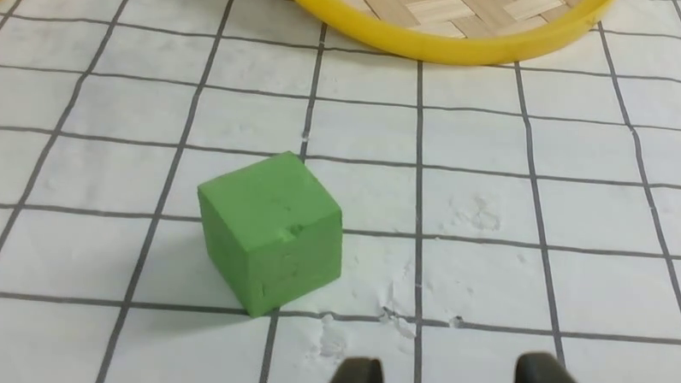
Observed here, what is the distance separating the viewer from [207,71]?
0.356 m

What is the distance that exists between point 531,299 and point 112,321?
140mm

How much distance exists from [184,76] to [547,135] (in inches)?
6.37

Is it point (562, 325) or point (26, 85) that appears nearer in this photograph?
point (562, 325)

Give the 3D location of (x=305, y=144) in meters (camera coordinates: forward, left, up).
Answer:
(0.323, 0.014, 0.020)

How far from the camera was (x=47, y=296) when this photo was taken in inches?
10.34

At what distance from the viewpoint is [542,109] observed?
34.7 centimetres

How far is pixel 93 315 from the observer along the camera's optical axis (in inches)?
10.12

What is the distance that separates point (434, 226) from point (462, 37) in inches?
4.95

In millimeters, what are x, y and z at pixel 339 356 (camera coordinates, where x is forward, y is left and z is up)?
(247, 0, -53)

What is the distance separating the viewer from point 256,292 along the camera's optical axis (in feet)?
0.816

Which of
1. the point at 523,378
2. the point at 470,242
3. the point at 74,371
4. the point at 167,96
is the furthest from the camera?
the point at 167,96

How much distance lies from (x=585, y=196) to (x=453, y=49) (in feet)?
0.330

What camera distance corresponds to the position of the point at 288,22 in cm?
38.8

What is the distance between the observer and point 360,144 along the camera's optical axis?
324 millimetres

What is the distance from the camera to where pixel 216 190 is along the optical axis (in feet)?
0.824

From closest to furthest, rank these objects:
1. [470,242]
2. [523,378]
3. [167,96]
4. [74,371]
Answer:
[523,378] < [74,371] < [470,242] < [167,96]

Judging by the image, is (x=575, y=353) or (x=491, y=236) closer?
(x=575, y=353)

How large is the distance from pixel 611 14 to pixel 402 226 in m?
0.204

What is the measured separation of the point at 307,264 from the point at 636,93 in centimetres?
19.7

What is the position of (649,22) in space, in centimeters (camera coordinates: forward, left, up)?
(40.7, -16.6, 9.1)

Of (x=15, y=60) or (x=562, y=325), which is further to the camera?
(x=15, y=60)

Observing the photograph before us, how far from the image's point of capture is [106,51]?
362mm
